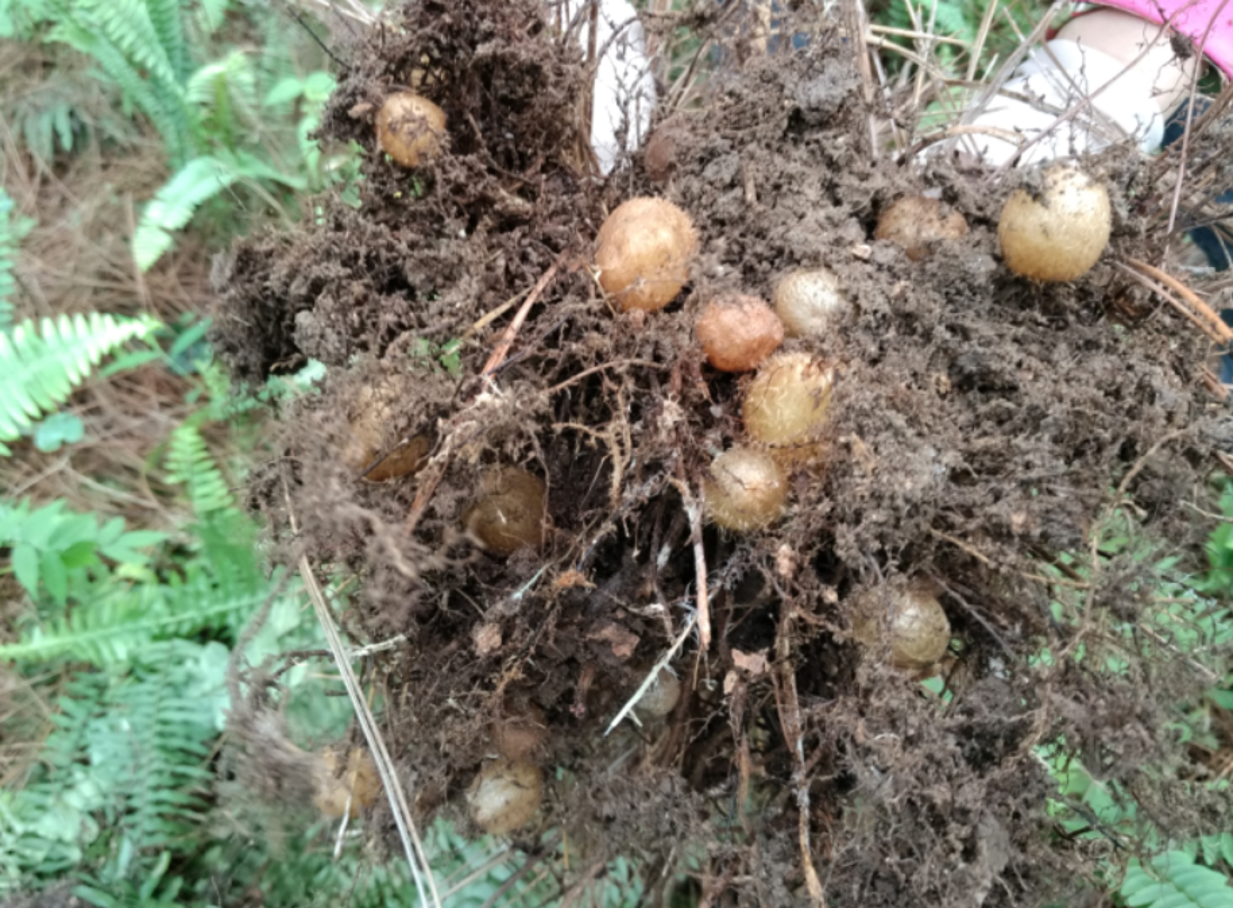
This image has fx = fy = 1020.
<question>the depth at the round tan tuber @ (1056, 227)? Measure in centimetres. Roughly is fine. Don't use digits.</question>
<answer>twenty-two centimetres</answer>
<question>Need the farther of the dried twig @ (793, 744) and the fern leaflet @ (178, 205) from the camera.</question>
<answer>the fern leaflet</answer>
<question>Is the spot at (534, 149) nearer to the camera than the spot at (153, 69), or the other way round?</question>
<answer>the spot at (534, 149)</answer>
